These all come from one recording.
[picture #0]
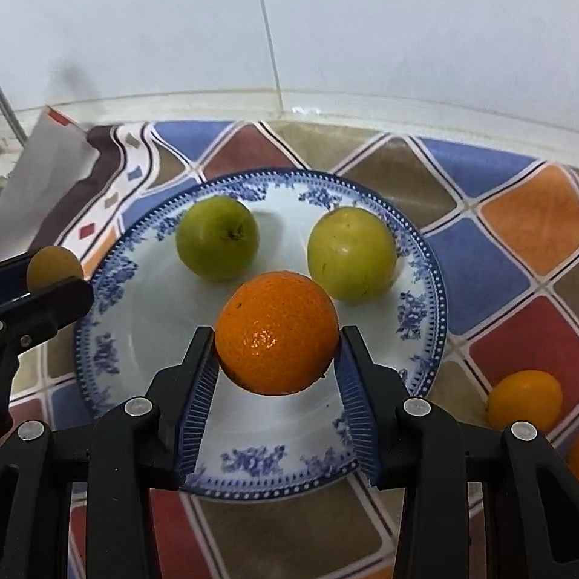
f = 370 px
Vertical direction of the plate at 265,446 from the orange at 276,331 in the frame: down
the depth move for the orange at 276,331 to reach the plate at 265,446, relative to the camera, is farther
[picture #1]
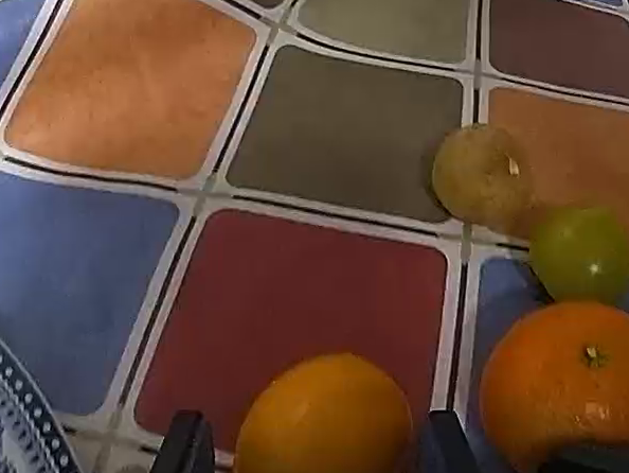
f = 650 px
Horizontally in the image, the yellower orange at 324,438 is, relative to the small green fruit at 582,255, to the left.
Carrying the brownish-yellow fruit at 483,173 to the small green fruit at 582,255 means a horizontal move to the right in the frame.
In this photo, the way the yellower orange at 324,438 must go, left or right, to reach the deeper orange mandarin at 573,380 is right.
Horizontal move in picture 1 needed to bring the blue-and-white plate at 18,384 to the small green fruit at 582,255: right.
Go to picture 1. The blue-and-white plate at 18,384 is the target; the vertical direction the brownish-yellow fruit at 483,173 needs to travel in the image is down.
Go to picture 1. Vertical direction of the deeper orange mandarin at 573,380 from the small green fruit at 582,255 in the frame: down
